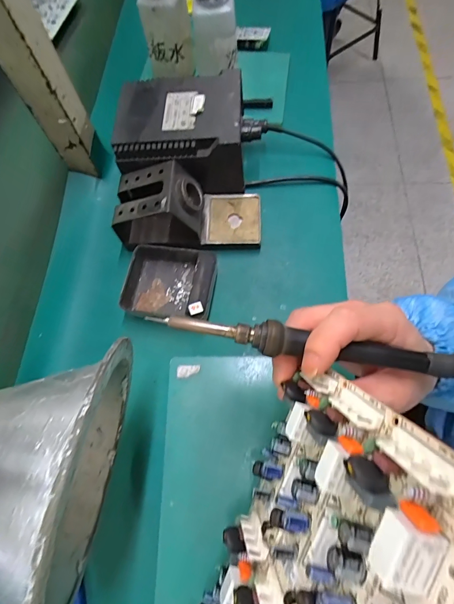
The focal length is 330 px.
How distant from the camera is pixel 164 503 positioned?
0.945 ft

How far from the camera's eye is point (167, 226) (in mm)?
397

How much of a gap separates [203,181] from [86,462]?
0.306m

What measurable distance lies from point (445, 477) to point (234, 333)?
0.124 m

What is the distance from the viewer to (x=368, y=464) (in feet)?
0.417

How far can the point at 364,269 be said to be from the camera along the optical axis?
1154mm

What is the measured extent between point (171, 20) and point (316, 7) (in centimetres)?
25.5

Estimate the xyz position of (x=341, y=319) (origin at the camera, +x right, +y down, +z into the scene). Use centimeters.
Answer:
(6.5, 1.0, 18.6)

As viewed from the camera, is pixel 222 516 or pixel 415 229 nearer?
pixel 222 516

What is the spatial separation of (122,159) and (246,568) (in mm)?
372

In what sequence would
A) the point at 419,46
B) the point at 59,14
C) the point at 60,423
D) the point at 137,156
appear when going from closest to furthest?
the point at 60,423 → the point at 137,156 → the point at 59,14 → the point at 419,46

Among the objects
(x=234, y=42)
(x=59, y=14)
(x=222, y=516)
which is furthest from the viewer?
(x=59, y=14)

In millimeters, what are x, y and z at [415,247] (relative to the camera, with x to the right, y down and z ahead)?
(672, -197, 1167)

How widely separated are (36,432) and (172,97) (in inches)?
13.93

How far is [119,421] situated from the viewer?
0.284 metres

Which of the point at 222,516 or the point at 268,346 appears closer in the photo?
the point at 268,346

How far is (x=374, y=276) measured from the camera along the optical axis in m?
1.136

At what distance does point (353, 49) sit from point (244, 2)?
0.951 meters

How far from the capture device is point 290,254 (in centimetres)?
38.3

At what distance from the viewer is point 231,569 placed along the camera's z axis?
193mm

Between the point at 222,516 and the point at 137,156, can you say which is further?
the point at 137,156

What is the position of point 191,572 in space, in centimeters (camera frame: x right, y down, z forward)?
(-2.9, 22.2, 26.7)

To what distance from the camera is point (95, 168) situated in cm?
41.6
